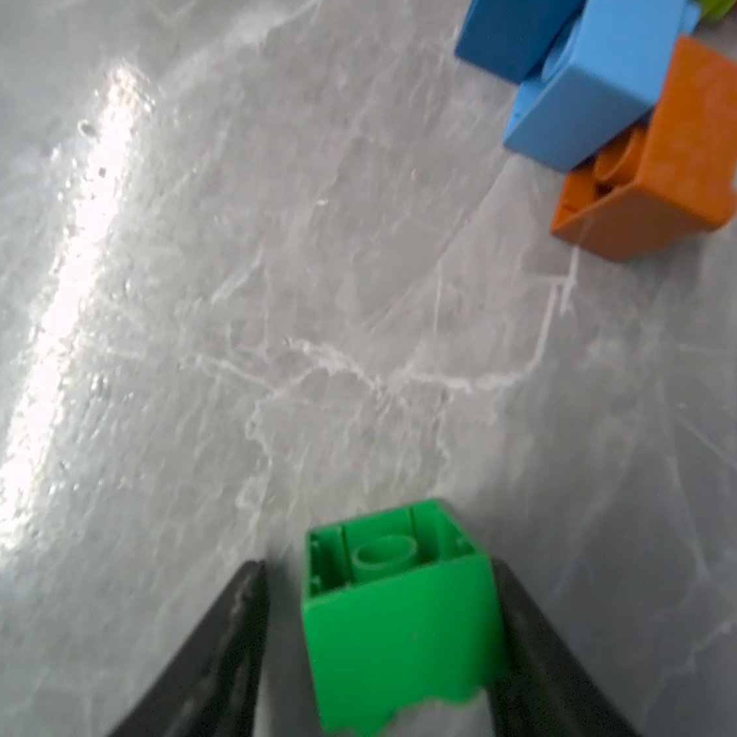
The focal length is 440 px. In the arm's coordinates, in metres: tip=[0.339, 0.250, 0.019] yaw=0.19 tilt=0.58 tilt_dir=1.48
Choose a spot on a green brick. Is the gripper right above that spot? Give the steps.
Green brick: at (399, 631)
Where the gripper would land: (362, 584)
Gap right in the image: about 0.000 m
Gap up in the image: about 0.006 m, ignoring height (the point only appears below the landing spot because of the viewpoint)
Image right, in the arm's axes = (cos(yaw), sin(yaw)) = (cos(0.19), sin(0.19)) = (0.982, 0.189)
Image up, in the arm's axes = (-sin(yaw), cos(yaw)) = (-0.189, 0.982)
Move = gap right * image right + gap up * image up = 0.000 * (0.982, 0.189) + 0.006 * (-0.189, 0.982) = (-0.001, 0.006) m
New position = tip + move = (0.339, 0.250) + (-0.001, 0.006) = (0.338, 0.256) m
Distance to move = sqrt((-0.001)^2 + 0.006^2) = 0.006 m
Lined up (within 0.02 m)? 0.006 < 0.02, so yes
